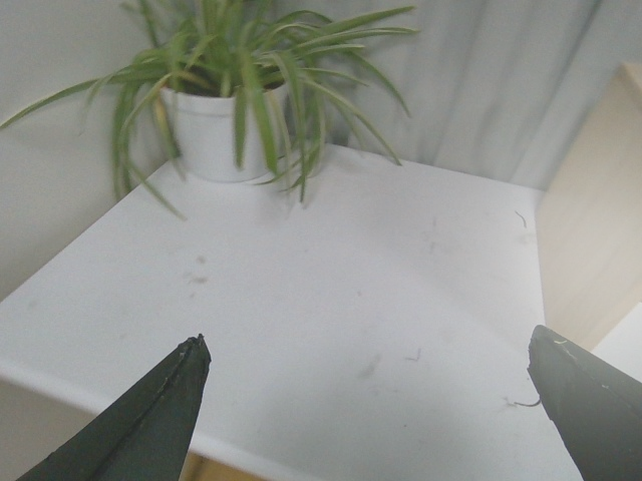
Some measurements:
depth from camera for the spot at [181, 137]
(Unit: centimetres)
50.0 cm
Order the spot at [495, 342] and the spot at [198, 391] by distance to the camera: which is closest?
the spot at [198, 391]
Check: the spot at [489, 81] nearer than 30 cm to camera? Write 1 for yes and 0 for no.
0
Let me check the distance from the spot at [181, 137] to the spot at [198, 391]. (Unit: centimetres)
46.3 cm
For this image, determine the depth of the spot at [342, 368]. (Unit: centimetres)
35.5 cm
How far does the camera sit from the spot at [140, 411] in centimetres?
7.2 cm
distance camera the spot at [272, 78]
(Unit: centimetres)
47.7 cm
